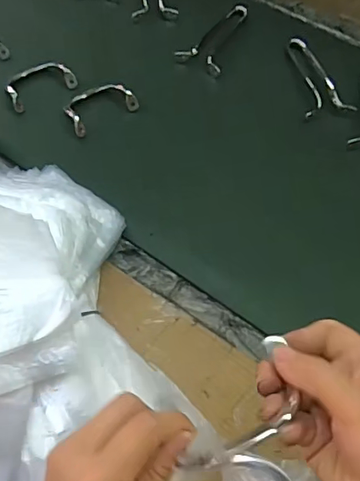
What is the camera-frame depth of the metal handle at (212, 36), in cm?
76.6
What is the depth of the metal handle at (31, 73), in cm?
70.3
